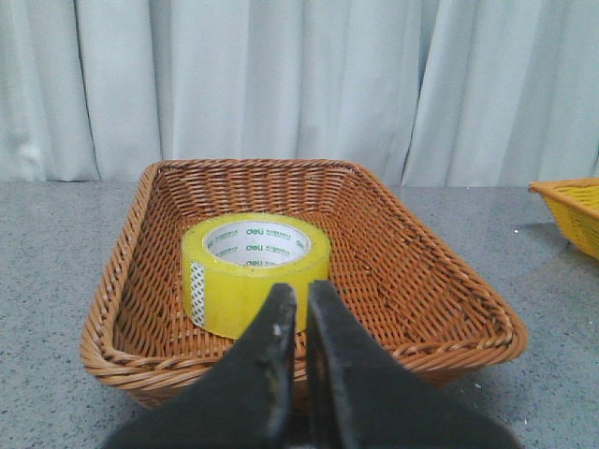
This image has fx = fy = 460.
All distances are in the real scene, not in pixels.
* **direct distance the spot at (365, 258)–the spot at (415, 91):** 31.1 centimeters
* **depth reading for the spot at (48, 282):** 38.3 centimeters
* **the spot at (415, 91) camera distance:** 63.8 centimeters
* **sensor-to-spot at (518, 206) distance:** 66.0 centimeters
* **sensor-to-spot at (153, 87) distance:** 56.7 centimeters
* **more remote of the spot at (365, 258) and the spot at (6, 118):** the spot at (6, 118)
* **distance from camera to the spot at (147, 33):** 53.9 centimeters
